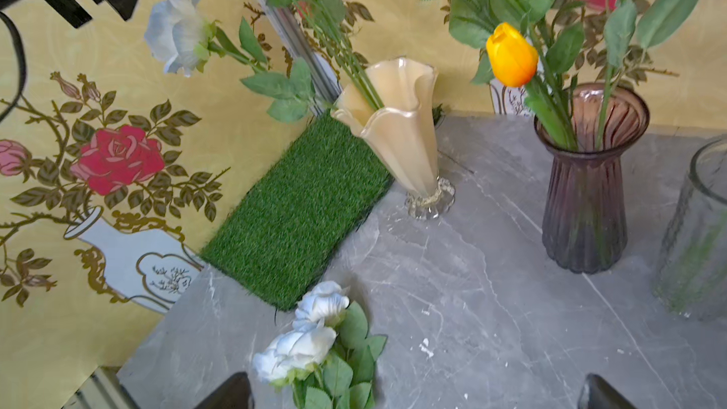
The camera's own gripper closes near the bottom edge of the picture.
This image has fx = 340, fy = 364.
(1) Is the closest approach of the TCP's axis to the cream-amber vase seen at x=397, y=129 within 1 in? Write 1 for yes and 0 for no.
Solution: 0
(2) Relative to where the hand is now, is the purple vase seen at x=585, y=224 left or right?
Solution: right
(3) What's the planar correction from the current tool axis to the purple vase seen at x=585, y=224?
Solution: right by 7.5 in and down by 4.1 in
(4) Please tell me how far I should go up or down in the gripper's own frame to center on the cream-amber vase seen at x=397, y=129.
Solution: down by 1.2 in
